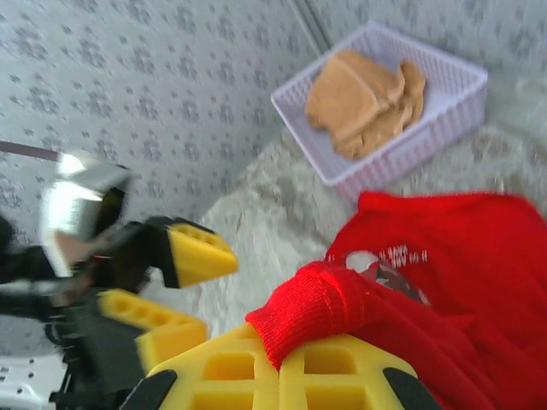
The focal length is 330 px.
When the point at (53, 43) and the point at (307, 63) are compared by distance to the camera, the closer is the point at (53, 43).
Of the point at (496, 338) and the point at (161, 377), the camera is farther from the point at (496, 338).
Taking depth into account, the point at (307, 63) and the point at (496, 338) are 71.2cm apart.
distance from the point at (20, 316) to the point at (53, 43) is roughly 50.0cm
